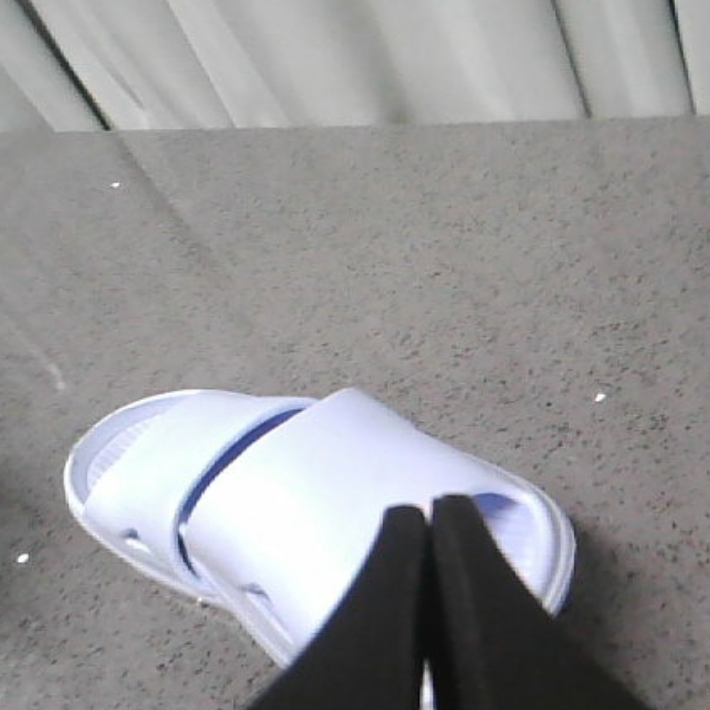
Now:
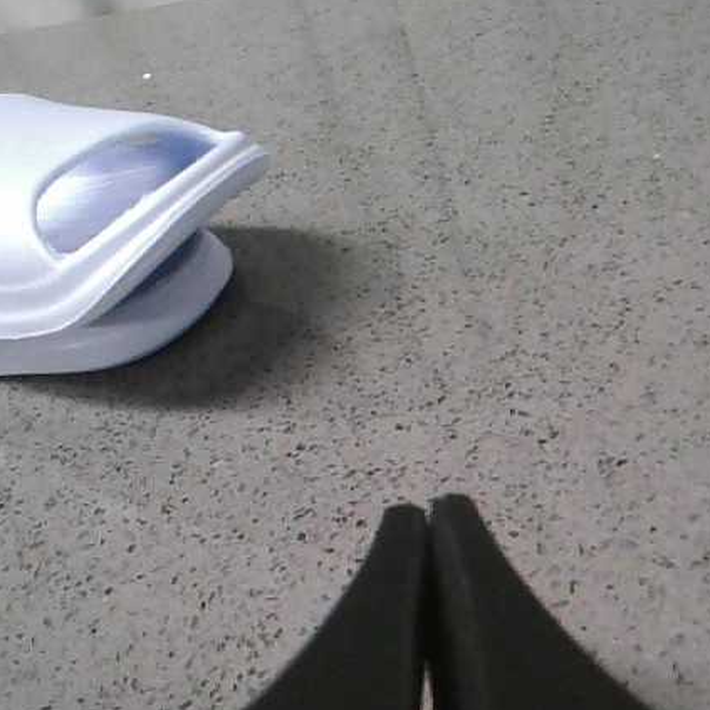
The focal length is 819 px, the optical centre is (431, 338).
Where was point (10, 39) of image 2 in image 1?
[311, 136]
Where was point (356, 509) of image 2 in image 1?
out of view
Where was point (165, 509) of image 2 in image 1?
out of view
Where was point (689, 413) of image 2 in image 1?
out of view
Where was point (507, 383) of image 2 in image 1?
out of view
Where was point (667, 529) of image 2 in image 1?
out of view
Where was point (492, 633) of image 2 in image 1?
on the gripper
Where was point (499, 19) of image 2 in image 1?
out of view
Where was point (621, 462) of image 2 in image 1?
out of view
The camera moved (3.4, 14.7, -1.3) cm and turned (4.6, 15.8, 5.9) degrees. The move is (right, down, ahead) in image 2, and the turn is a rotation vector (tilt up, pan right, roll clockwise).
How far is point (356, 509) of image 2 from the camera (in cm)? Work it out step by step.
In image 1: out of view, so can't triangulate
Estimated depth ≈ 23.2 cm
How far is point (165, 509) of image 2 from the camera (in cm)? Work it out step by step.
In image 1: out of view, so can't triangulate
Estimated depth ≈ 25.2 cm
